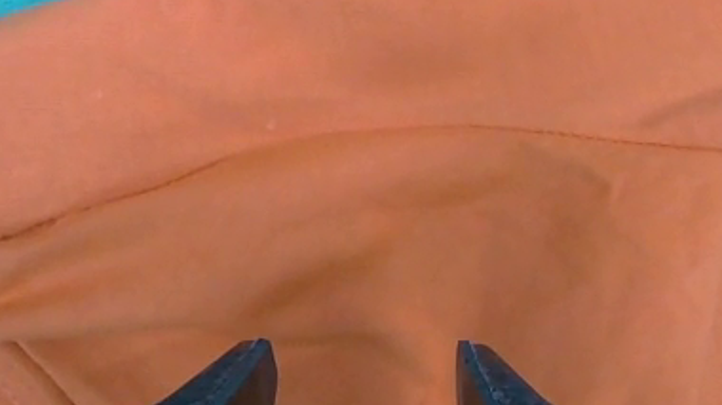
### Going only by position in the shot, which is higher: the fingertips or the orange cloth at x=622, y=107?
the orange cloth at x=622, y=107

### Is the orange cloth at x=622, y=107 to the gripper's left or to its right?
right

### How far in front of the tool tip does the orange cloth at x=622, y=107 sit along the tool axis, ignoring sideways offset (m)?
0.066 meters

